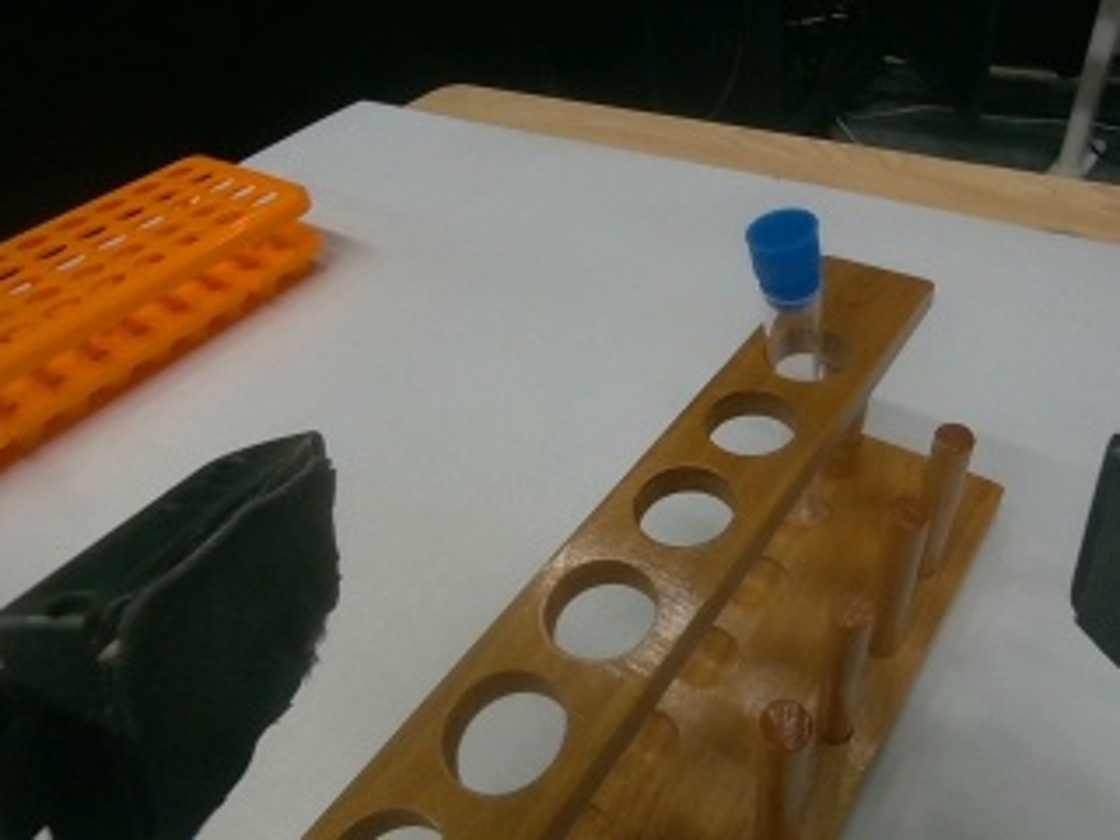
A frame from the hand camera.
Tell me how wide the blue cap @ x=782, y=232 is.
approx. 1.4 cm

The blue cap @ x=782, y=232 — real length?
approx. 2.1 cm

Which of the blue cap @ x=782, y=232 or the wooden rack @ x=726, y=722 is the shorter distance from the camera?
the blue cap

What is the distance between the camera and the orange rack @ x=29, y=330?
approx. 34.5 cm

